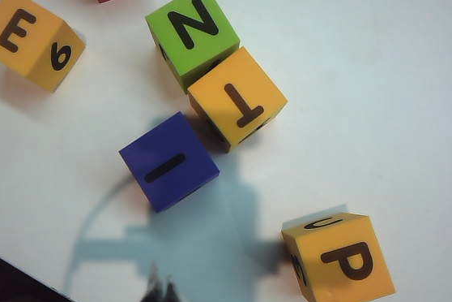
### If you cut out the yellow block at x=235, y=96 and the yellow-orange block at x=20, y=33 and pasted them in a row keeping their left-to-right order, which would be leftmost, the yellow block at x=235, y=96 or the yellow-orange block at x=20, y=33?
The yellow-orange block

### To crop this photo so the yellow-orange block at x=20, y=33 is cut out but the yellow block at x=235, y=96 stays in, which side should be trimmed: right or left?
Left

